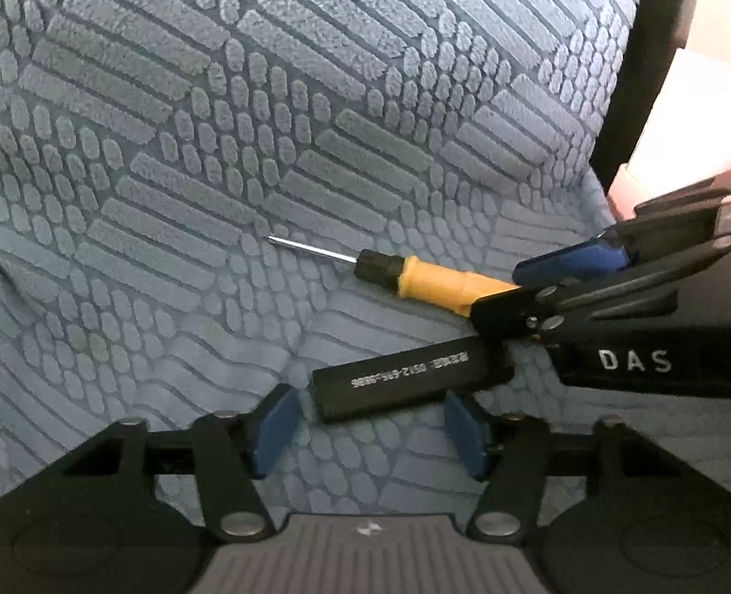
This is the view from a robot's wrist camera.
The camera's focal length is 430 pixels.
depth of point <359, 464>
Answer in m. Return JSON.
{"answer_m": 0.151}

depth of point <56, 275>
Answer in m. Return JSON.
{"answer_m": 0.147}

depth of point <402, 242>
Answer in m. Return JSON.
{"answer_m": 0.211}

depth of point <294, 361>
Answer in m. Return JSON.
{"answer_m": 0.173}

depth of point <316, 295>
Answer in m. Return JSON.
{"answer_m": 0.191}

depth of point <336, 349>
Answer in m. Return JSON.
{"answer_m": 0.178}

